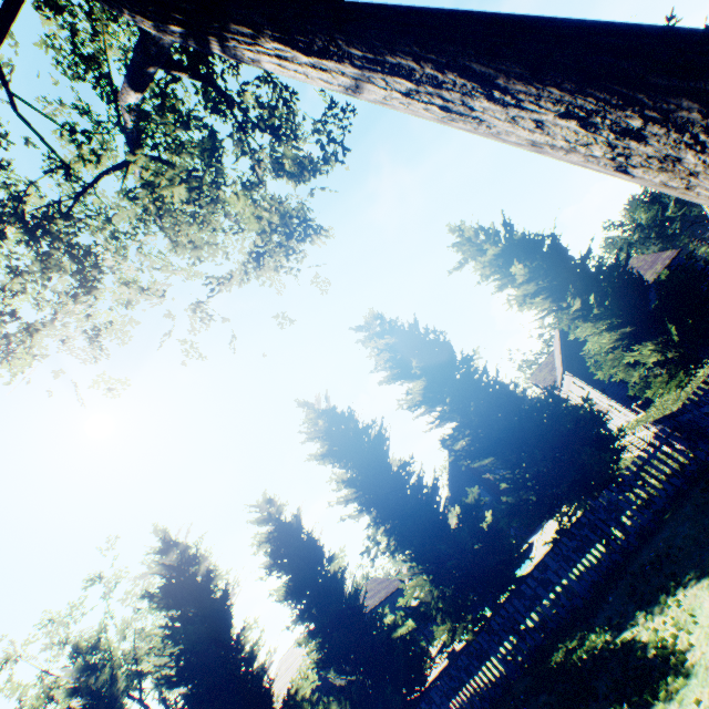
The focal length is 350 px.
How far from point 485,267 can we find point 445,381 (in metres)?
6.04

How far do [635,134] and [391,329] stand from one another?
1358cm

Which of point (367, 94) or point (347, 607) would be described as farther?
point (347, 607)

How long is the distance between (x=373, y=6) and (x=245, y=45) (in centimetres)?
136

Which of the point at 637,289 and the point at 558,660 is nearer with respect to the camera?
the point at 558,660

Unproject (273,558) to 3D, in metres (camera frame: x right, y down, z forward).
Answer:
(-3.57, 8.97, 15.56)

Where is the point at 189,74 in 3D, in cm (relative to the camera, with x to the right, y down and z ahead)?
(-271, -461, 585)

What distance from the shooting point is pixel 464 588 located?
37.5ft

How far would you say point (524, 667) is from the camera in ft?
30.9

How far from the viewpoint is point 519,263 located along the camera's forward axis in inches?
626

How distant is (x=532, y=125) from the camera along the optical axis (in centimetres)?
178

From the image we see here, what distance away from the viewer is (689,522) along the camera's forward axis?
7695 millimetres

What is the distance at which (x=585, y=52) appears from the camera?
1.56m

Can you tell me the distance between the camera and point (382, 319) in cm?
1672

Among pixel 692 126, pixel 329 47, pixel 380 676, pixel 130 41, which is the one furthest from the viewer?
pixel 380 676

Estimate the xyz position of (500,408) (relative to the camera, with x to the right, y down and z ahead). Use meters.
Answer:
(5.19, 1.91, 12.62)

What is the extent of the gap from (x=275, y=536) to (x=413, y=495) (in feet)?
21.4

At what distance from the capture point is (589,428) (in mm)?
10984

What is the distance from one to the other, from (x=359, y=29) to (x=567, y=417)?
13206 mm

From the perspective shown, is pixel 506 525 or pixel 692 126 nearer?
pixel 692 126

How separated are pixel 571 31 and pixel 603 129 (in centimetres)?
50

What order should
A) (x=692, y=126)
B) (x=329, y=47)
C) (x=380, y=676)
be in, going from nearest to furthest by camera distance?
1. (x=692, y=126)
2. (x=329, y=47)
3. (x=380, y=676)

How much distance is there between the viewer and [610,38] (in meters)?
1.54
